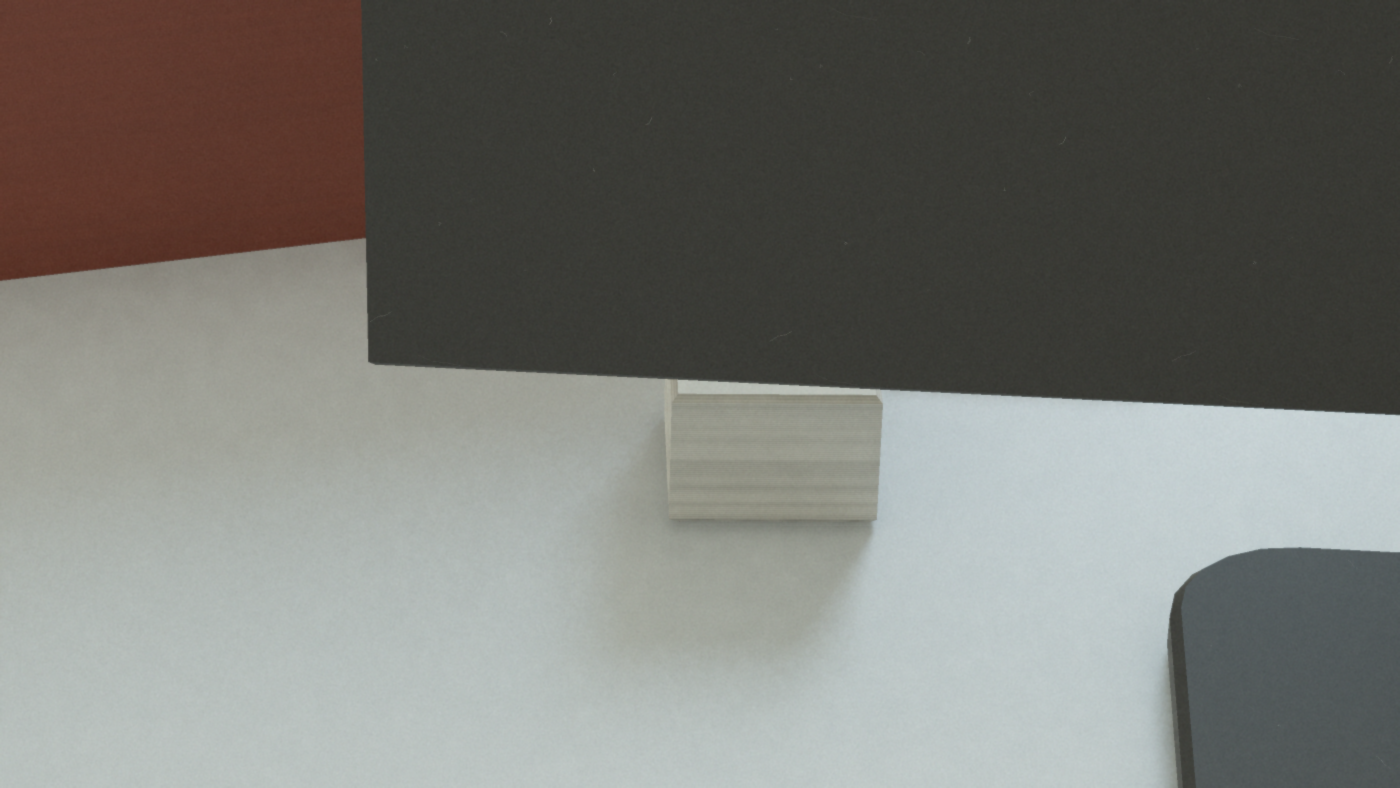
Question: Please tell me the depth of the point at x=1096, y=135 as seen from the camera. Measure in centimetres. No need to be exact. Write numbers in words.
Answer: sixty-three centimetres

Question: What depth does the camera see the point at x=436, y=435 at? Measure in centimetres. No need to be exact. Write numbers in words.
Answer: eighty-two centimetres

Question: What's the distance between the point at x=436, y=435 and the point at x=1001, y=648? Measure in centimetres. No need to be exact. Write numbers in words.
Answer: thirteen centimetres

